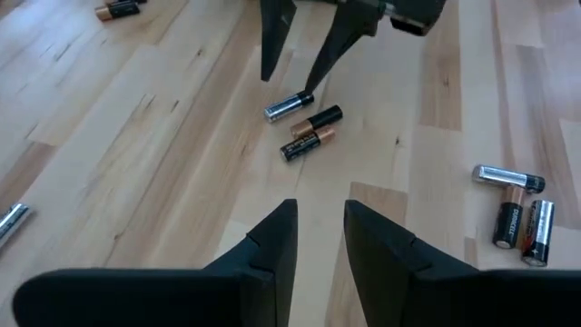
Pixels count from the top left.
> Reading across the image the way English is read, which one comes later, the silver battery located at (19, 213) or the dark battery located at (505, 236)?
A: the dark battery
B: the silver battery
A
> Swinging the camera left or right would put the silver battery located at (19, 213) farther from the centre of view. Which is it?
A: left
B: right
B
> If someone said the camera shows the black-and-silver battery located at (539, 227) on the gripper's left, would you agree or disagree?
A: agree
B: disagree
B
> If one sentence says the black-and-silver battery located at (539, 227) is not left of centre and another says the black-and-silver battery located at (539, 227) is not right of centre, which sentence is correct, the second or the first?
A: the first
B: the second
A
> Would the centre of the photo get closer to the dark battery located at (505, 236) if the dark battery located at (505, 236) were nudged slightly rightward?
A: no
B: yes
A
